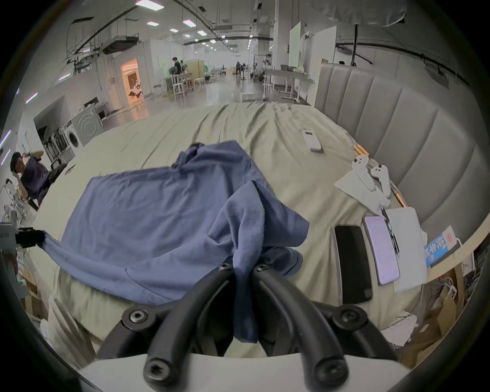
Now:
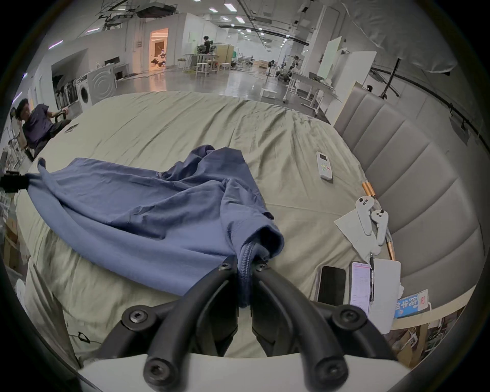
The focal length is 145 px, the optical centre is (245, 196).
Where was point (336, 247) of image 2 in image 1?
[343, 206]
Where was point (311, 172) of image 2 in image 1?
[300, 147]
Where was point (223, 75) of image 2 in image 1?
[200, 91]
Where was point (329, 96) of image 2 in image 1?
[306, 83]
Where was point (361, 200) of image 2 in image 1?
[356, 160]
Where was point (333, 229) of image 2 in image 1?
[334, 191]
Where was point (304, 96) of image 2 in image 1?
[282, 89]
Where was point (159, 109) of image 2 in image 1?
[148, 131]
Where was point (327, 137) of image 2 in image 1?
[309, 117]
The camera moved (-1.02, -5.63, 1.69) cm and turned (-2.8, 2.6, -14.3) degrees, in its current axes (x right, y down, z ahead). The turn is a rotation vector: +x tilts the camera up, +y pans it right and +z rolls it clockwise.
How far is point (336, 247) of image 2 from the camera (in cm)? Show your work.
Same point in image 1: (343, 206)
Lens distortion: too large to triangulate
Depth by eye ≈ 28.4 cm
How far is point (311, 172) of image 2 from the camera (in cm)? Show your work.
Same point in image 1: (300, 147)
Lens distortion: too large to triangulate
Depth by eye ≈ 42.4 cm
